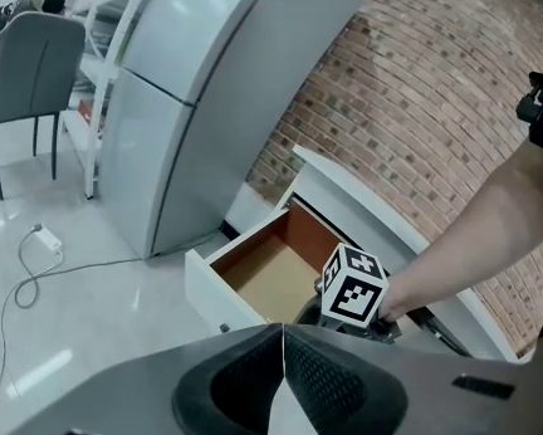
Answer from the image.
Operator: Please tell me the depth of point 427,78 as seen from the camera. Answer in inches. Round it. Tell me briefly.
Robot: The z-distance from the camera to point 427,78 is 23 in.
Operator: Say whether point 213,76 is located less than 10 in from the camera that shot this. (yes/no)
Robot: No.
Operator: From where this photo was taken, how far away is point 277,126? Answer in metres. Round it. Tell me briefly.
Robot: In camera coordinates, point 277,126 has a depth of 0.96 m.
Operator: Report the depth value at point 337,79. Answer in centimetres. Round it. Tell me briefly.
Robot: Looking through the camera, point 337,79 is about 78 cm away.
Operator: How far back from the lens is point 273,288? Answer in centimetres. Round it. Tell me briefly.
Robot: The distance from the camera to point 273,288 is 42 cm.
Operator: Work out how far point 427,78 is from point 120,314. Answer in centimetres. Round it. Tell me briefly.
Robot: The straight-line distance between point 427,78 and point 120,314 is 160 cm.
